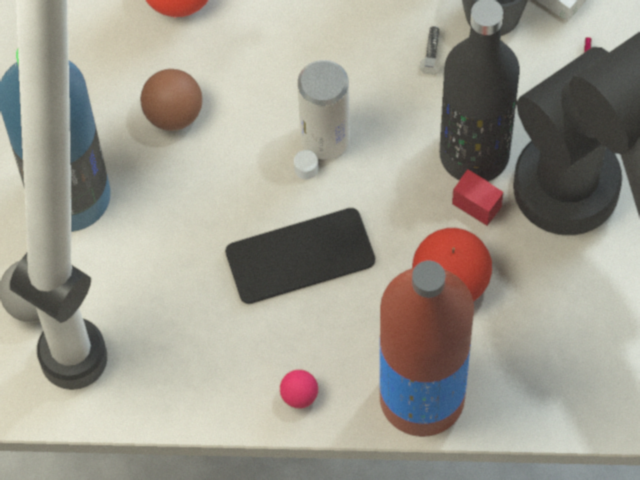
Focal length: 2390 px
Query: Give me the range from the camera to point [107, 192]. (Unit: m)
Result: 2.52 m
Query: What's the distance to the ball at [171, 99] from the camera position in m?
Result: 2.51 m
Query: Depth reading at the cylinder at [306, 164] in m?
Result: 2.53 m
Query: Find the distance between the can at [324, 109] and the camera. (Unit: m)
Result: 2.44 m
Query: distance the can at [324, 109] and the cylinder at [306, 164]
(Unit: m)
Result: 0.10 m
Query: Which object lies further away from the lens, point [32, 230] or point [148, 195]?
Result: point [148, 195]
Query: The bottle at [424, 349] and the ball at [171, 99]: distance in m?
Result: 0.47 m
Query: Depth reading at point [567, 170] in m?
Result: 2.42 m
